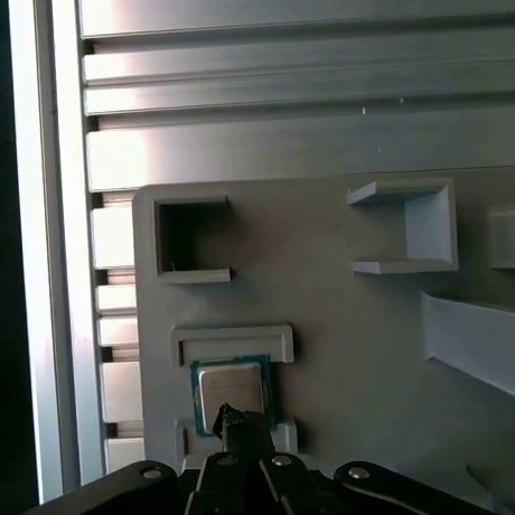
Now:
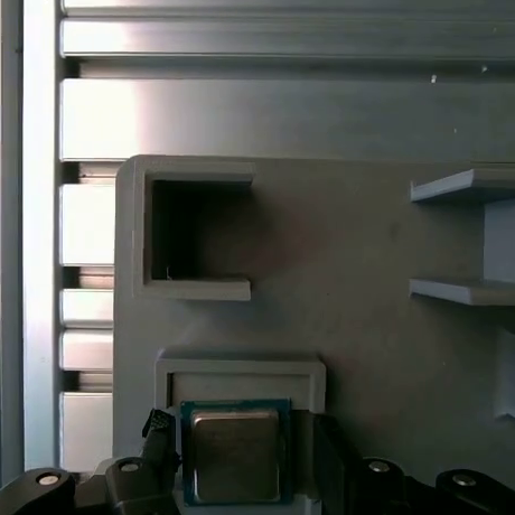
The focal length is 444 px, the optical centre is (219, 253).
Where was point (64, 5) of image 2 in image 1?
[85, 78]
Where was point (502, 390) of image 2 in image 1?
[427, 339]
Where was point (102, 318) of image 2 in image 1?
[127, 306]
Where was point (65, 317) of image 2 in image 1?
[100, 307]
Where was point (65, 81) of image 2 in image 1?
[90, 133]
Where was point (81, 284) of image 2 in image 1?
[109, 282]
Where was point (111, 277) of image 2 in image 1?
[132, 275]
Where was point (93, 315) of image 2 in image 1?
[120, 304]
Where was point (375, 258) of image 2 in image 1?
[326, 247]
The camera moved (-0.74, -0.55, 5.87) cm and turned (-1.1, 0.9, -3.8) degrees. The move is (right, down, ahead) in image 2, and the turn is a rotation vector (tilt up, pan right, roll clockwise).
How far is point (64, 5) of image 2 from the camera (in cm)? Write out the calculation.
Match in image 1: (85, 78)
Lens distortion: small
Corrected for the turn = (85, 78) rotated by (1.1, -0.9, 3.8) degrees = (89, 58)
Disparity in y = 58 - 5 = 53 px
Pixels from centre = 58 - 253 = -195 px
Depth = (focal length * move down - pixels from centre * move ahead) / disparity = (444 * (-0.55) - (-195) * 5.87) / 53 = (-244.2 - (-1144.65)) / 53 = 900.45 / 53 = 17.0 cm
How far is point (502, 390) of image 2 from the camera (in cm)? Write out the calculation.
Match in image 1: (427, 339)
Lens distortion: small
Corrected for the turn = (427, 339) rotated by (1.1, -0.9, 3.8) degrees = (412, 343)
Disparity in x = 412 - 502 = -90 px
Pixels from centre = 412 - 219 = 193 px
Depth = (focal length * move right - pixels from centre * move ahead) / disparity = (444 * (-0.74) - 193 * 5.87) / (-90) = (-328.56 - 1132.91) / (-90) = -1461.47 / (-90) = 16.2 cm
